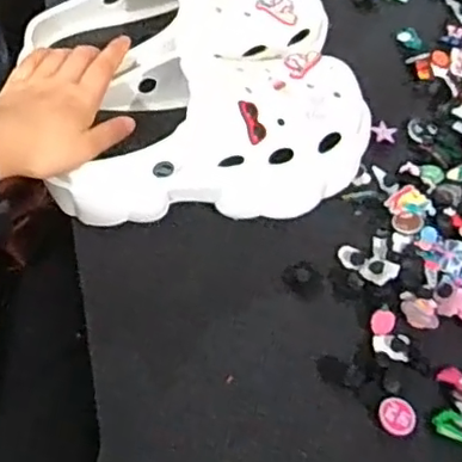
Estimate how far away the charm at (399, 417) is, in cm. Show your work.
Endpoints: (397, 397), (397, 437)
True size: about 2.8 cm
Apparent size = 437 - 397 = 40 px
Focal length: about 680 px
Distance = focal length * true size / apparent size = 680 * 2.8 / 40 = 47.6 cm
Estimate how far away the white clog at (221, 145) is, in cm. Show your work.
Endpoints: (50, 179), (359, 168)
True size: about 23.7 cm
Apparent size = sqrt((359 - 50)^2 + (179 - 168)^2) = 309 px
Distance = focal length * true size / apparent size = 680 * 23.7 / 309 = 52.2 cm
